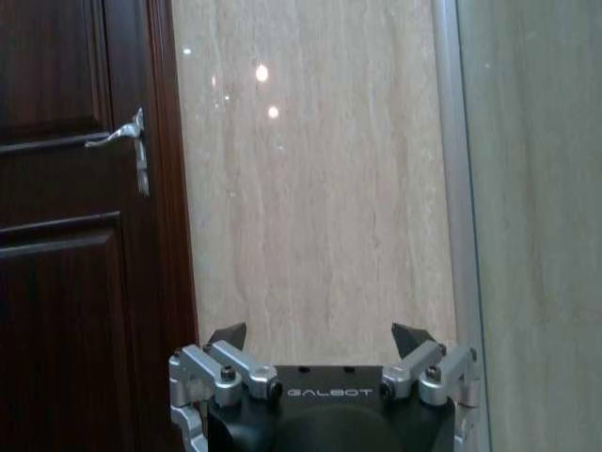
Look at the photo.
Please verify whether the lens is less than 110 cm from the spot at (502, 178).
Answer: Yes.
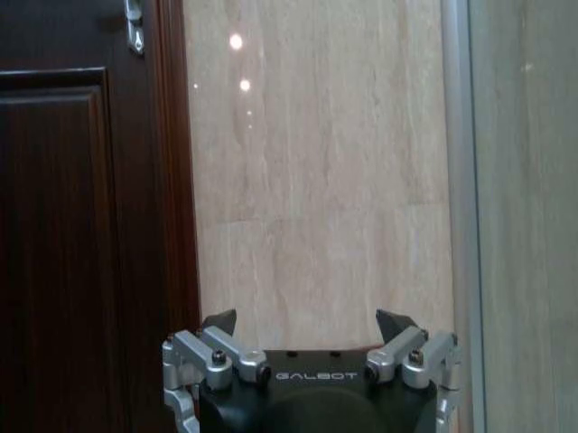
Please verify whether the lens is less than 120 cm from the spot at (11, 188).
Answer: Yes.
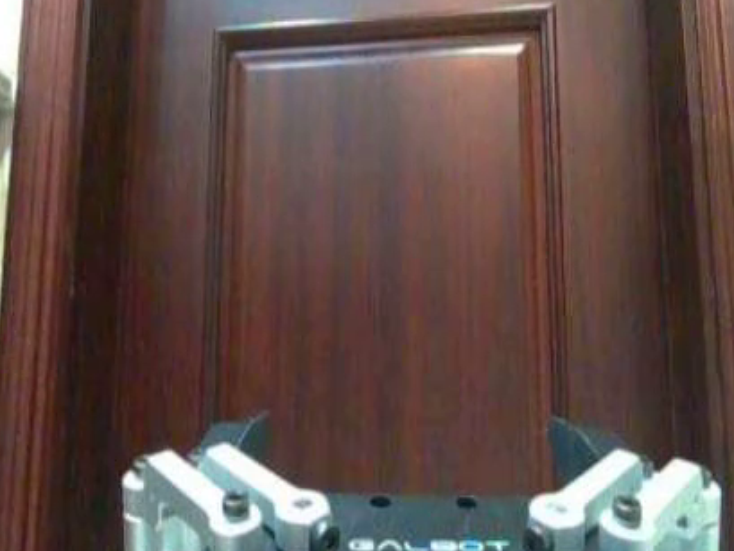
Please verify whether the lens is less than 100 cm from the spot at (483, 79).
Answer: Yes.
